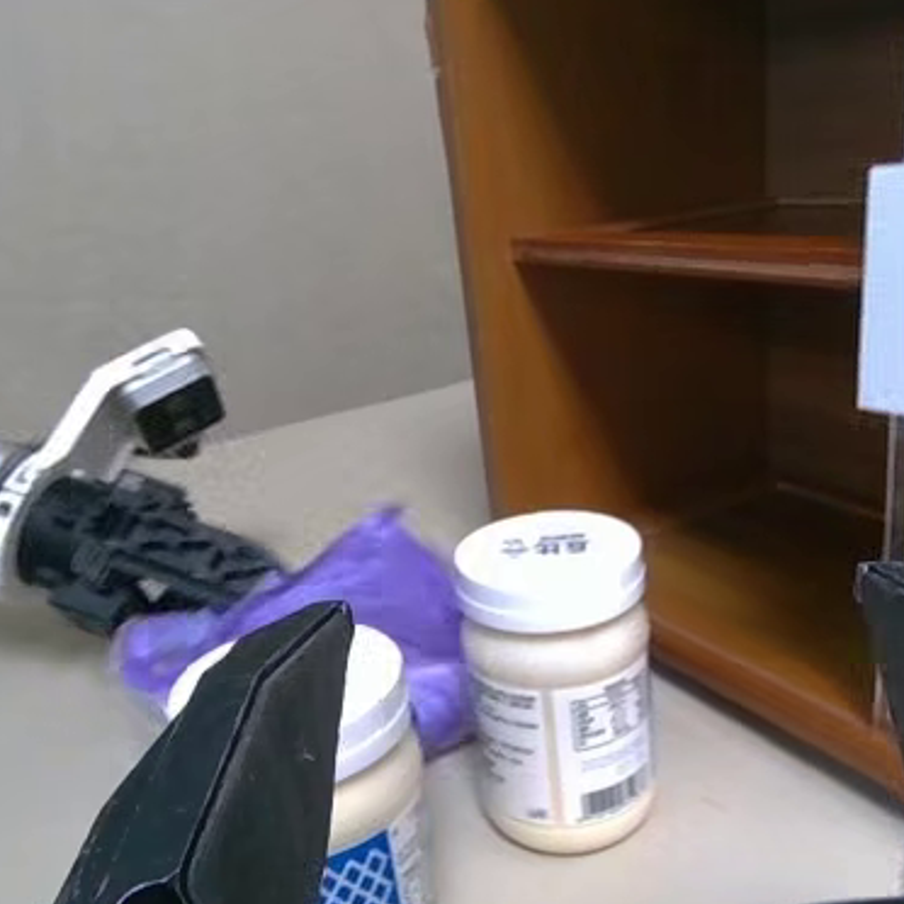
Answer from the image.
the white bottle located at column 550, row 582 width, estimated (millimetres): 48
